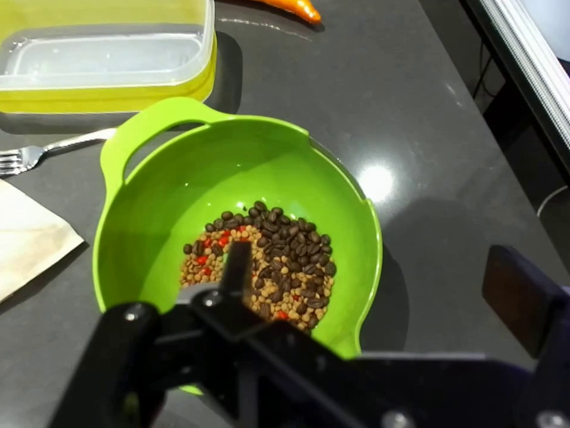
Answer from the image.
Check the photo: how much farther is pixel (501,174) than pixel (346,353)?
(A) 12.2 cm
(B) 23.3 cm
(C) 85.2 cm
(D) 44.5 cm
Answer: (A) 12.2 cm
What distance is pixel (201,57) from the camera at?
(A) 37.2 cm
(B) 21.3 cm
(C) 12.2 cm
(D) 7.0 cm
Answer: (A) 37.2 cm
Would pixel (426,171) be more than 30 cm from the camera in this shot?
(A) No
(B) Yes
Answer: (B) Yes
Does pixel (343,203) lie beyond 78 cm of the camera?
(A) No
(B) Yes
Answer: (A) No
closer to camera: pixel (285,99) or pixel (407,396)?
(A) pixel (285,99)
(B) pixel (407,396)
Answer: (B) pixel (407,396)
